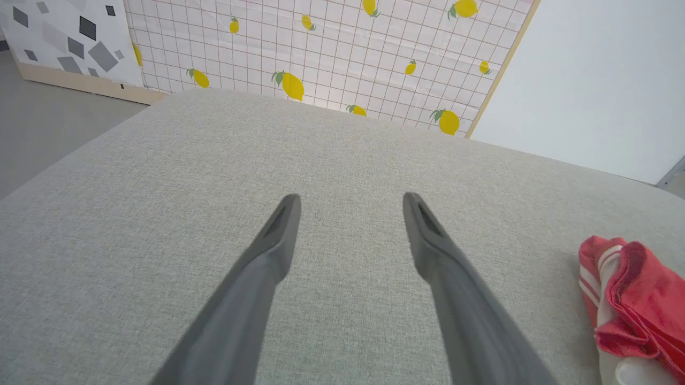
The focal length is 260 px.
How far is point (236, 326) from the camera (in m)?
0.058
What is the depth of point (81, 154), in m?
0.270
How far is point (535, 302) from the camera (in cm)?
21.4
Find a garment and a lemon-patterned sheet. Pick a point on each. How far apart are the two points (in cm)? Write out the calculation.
Garment: at (612, 257), depth ≈ 20.4 cm
Lemon-patterned sheet: at (396, 60), depth ≈ 84.3 cm
Difference in the image plane ≈ 46.3 cm
Depth difference = 84.3 - 20.4 = 63.9 cm
Distance = √(difference in the image plane² + depth difference²) = √(46.3² + 63.9²) = 78.9 cm
